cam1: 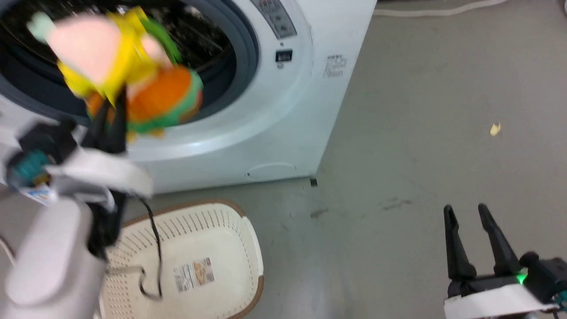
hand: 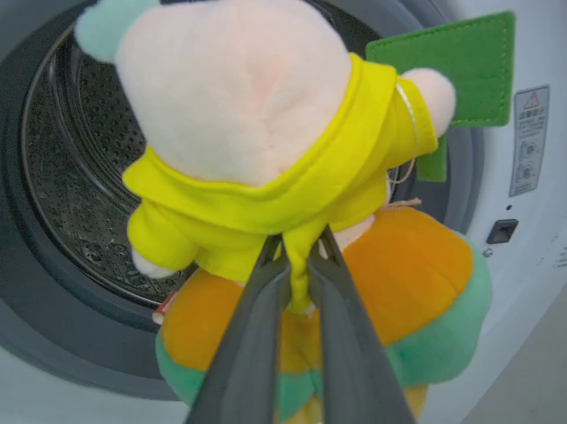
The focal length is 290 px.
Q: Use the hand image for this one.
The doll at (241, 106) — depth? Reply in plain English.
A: The z-distance from the camera to the doll at (241, 106) is 7.4 centimeters.
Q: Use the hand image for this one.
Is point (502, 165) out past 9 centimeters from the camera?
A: Yes.
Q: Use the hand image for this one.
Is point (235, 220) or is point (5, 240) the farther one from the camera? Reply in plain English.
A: As for point (235, 220) and point (5, 240), the farther away is point (5, 240).
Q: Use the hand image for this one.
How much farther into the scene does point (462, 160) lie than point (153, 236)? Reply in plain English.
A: With point (153, 236) set to zero depth, point (462, 160) sits at 7.1 centimeters.
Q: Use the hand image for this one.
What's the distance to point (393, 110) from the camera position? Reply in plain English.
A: Along the camera's viewing axis, point (393, 110) is 8.8 centimeters out.
